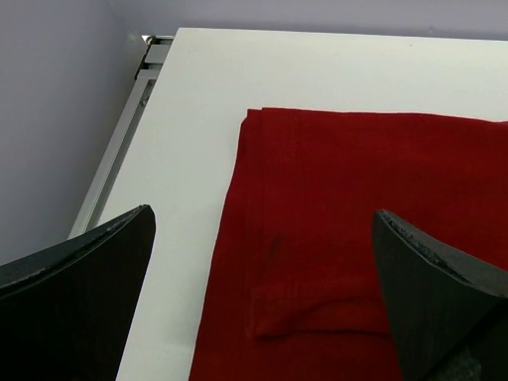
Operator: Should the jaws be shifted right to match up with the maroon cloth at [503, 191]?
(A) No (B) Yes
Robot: (B)
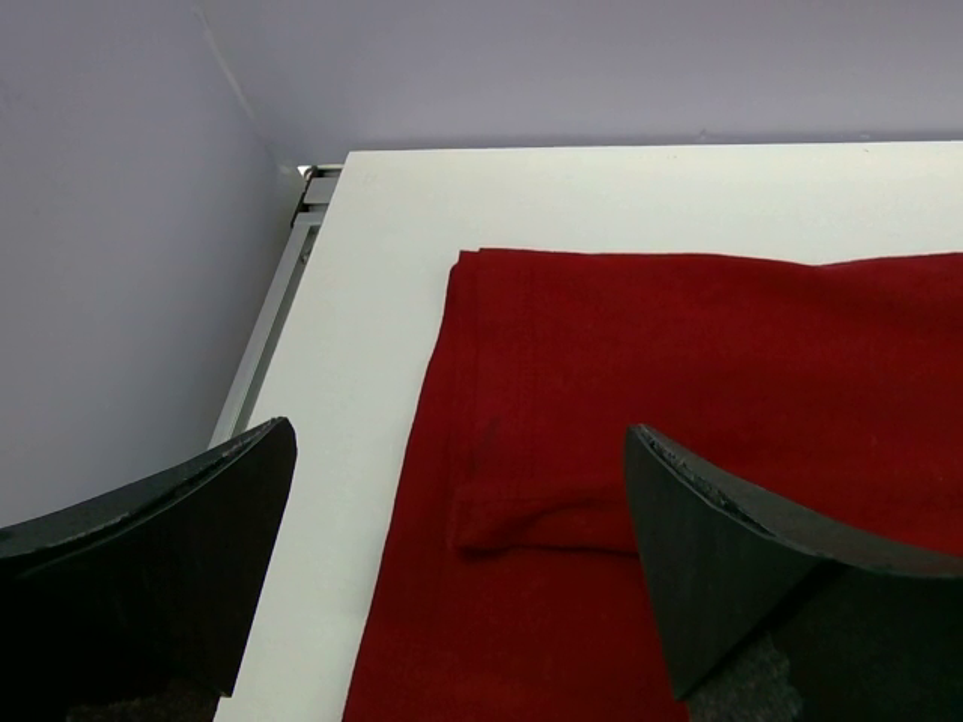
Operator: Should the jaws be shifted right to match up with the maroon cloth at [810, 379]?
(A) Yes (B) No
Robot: (A)
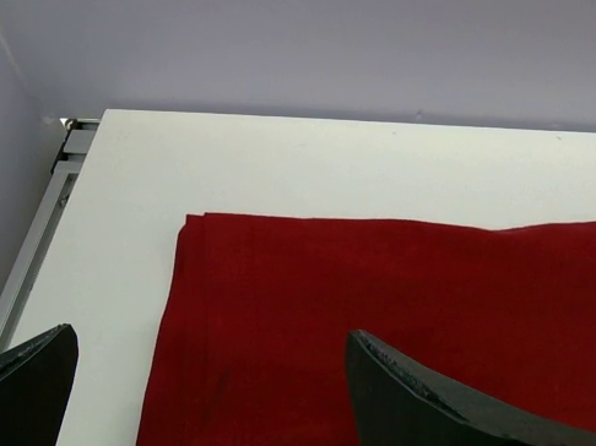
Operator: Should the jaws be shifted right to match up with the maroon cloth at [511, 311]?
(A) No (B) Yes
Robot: (B)
